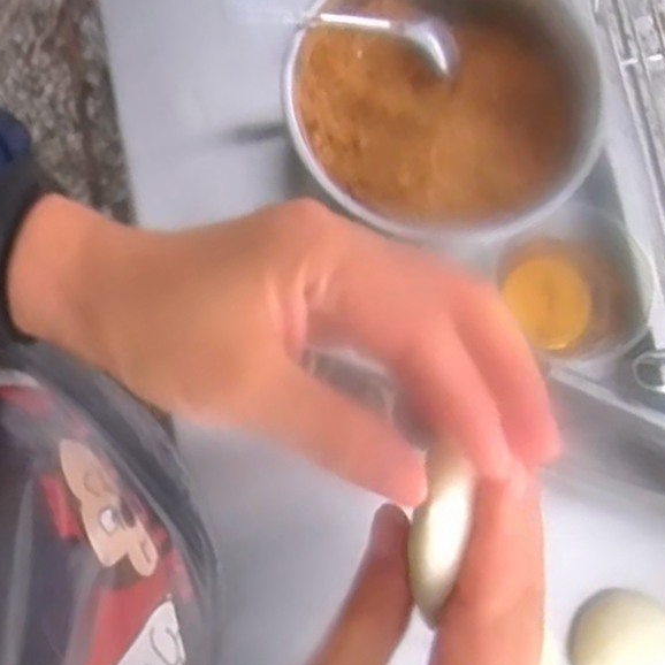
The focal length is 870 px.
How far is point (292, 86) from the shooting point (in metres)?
0.49

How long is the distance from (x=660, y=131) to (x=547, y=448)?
0.41 m

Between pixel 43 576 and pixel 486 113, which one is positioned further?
pixel 486 113

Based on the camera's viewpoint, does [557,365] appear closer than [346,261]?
No

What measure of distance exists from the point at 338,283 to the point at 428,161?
0.30m

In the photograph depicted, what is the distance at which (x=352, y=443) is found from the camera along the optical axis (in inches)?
8.69

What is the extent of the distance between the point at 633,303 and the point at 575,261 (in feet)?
0.15

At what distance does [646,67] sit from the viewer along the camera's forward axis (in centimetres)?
57.8

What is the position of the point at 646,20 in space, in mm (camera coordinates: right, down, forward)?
(210, -210, 586)

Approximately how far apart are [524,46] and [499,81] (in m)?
0.03

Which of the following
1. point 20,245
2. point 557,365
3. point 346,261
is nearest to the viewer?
point 346,261

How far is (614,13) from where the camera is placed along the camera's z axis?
58.5 centimetres

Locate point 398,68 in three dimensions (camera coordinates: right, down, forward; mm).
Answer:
(41, -163, 532)

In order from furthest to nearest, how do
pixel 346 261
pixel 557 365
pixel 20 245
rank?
pixel 557 365
pixel 20 245
pixel 346 261

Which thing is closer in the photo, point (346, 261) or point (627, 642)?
point (346, 261)

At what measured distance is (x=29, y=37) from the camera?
58.68 inches

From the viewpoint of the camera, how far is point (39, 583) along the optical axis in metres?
0.23

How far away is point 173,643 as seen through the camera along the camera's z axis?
11.86 inches

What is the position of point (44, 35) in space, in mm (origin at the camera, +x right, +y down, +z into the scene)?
(-509, -525, 1498)

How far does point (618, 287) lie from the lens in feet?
1.66

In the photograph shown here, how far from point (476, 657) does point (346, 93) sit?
38.1 centimetres

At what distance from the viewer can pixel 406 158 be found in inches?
19.84

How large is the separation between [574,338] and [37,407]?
1.124 ft
